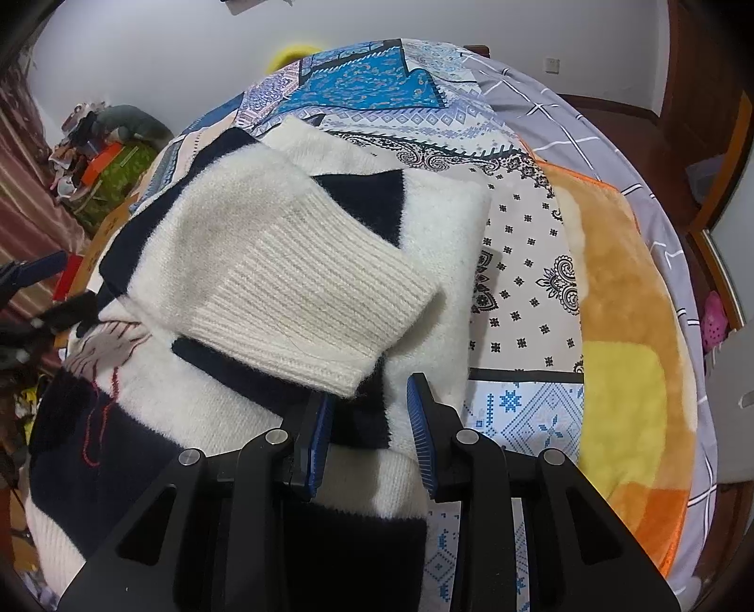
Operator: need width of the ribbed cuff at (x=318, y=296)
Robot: 6cm
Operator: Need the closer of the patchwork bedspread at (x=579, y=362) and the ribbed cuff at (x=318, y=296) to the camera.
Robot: The ribbed cuff
